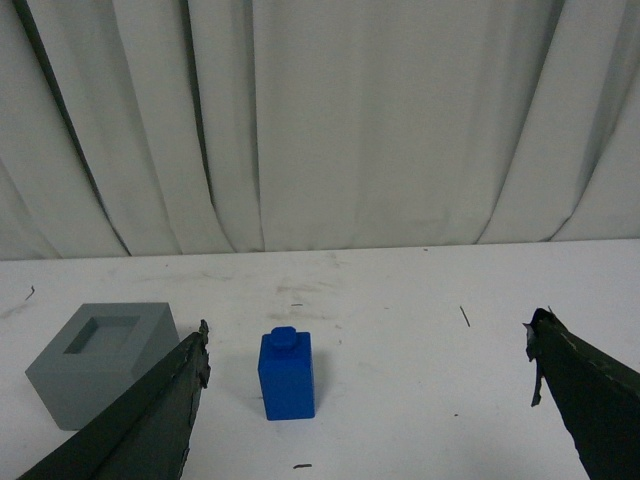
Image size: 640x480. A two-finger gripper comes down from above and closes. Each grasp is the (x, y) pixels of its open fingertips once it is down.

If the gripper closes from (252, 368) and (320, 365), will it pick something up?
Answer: Yes

